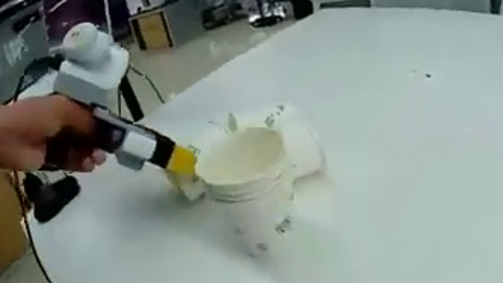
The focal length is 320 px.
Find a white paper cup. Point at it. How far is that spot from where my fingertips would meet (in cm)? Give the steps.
Where the fingertips would meet: at (293, 279), depth ≈ 12.8 cm
White paper cup: at (260, 191), depth ≈ 22.9 cm
Ahead = object depth − fingertip depth = 22.9 − 12.8 = 10.1 cm
Right of the fingertips ≈ -1.6 cm
Down from the fingertips ≈ -2.5 cm
Distance = √(ahead² + right² + down²) = √(10.1² + (-1.6)² + (-2.5)²) = 10.5 cm
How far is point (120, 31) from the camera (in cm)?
510.1
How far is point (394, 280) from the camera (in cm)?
23.2
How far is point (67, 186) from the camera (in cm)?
45.6
